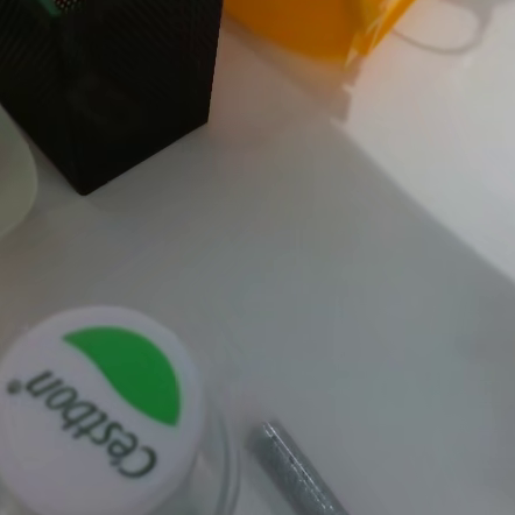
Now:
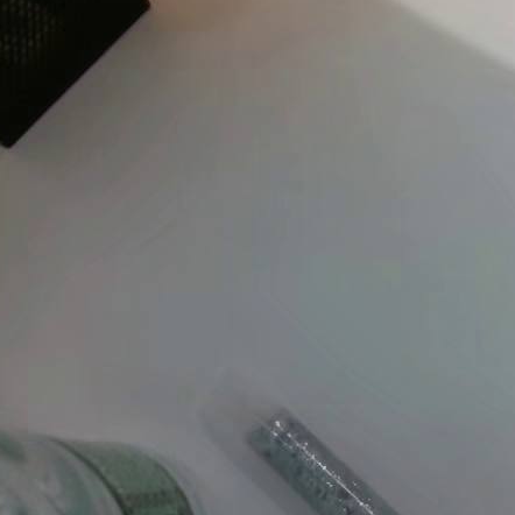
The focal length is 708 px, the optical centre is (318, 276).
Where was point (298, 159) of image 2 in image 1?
[299, 252]
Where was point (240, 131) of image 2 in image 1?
[260, 224]
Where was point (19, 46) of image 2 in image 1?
[129, 130]
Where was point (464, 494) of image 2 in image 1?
[382, 507]
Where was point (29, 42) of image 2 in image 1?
[136, 129]
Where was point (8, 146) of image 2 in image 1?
[84, 194]
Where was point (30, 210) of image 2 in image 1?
[95, 246]
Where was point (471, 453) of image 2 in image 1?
[390, 479]
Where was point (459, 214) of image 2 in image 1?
[402, 315]
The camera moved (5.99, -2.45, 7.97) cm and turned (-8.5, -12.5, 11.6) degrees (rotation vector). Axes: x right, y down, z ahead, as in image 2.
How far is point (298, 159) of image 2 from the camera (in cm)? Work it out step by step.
Same point in image 1: (299, 252)
Lens distortion: small
Without the rotation = (299, 252) rotated by (8.5, 12.5, -11.6) degrees = (440, 133)
Shift in x = 440 - 298 = 142 px
Pixels from centre = 440 - 318 = 122 px
Depth = (focal length * move right - pixels from centre * move ahead) / shift = (708 * 5.99 - 122 * 7.97) / 142 = (4240.92 - 972.34) / 142 = 3268.58 / 142 = 23.0 cm
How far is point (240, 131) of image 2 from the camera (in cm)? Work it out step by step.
Same point in image 1: (260, 224)
Lens distortion: small
Without the rotation = (260, 224) rotated by (8.5, 12.5, -11.6) degrees = (394, 114)
Shift in x = 394 - 240 = 154 px
Pixels from centre = 394 - 318 = 76 px
Depth = (focal length * move right - pixels from centre * move ahead) / shift = (708 * 5.99 - 76 * 7.97) / 154 = (4240.92 - 605.72) / 154 = 3635.2 / 154 = 23.6 cm
